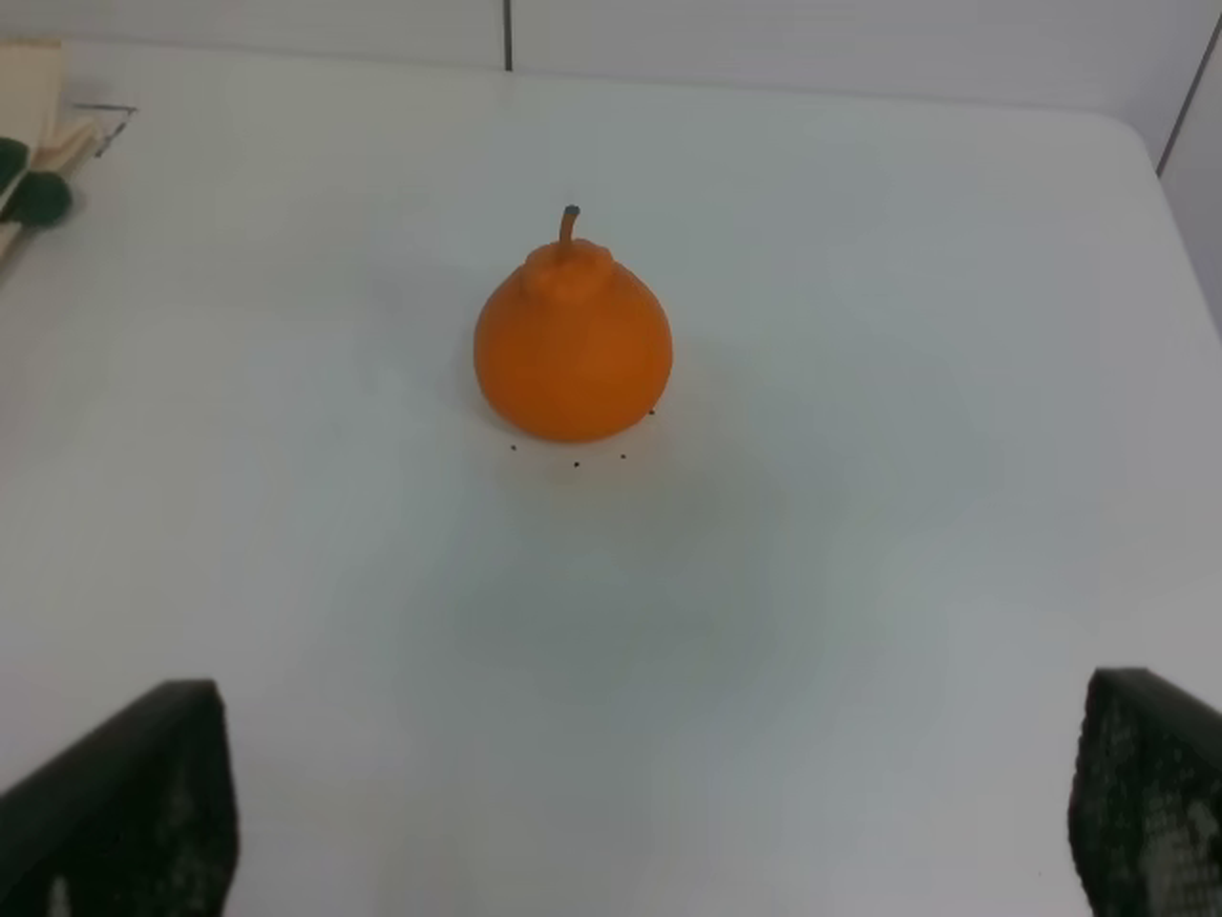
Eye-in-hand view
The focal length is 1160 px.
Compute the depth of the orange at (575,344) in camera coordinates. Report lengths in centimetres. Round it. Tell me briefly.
Relative to the camera, the orange at (575,344) sits at a depth of 46 cm.
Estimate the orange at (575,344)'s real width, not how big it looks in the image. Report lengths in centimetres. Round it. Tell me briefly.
The orange at (575,344) is approximately 8 cm in width.
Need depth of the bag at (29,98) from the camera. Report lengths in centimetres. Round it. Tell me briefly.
Along the camera's viewing axis, the bag at (29,98) is 61 cm out.
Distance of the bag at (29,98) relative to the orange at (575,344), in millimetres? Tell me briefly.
The distance separating the orange at (575,344) and the bag at (29,98) is roughly 356 mm.
